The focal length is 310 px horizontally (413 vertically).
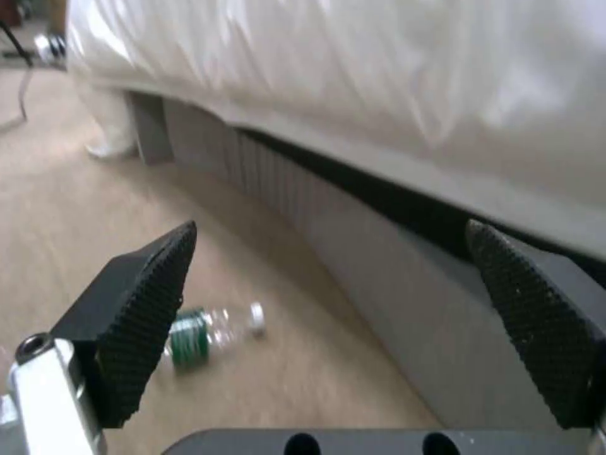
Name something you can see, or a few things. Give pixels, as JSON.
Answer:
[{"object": "small plastic bottle", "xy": [207, 328]}]

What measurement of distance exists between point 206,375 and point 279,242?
29.1cm

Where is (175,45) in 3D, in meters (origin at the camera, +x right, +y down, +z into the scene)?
(-0.248, -0.260, 0.590)

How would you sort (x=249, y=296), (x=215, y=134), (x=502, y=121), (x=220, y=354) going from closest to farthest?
(x=502, y=121), (x=220, y=354), (x=249, y=296), (x=215, y=134)

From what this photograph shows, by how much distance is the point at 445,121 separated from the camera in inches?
11.97

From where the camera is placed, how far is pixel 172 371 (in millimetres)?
474

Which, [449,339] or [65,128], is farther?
[65,128]

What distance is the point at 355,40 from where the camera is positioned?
13.81 inches

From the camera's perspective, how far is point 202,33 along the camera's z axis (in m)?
0.524

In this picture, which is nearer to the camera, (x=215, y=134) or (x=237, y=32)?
(x=237, y=32)

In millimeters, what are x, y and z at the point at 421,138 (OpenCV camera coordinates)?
(125, -70, 330)

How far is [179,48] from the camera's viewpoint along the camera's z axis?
584mm

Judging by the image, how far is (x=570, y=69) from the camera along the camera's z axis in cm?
22.7

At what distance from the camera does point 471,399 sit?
0.393 metres

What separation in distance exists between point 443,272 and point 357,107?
19.1 centimetres

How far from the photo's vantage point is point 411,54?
0.314 metres

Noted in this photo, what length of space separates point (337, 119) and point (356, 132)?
2.9cm

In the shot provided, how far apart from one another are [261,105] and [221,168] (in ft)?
1.434
